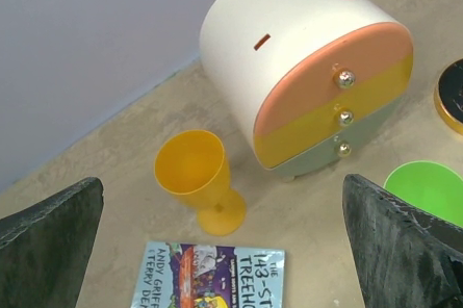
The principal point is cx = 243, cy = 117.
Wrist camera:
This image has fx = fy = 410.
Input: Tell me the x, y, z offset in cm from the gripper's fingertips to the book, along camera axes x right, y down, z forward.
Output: [-4.2, 20.9, 37.3]
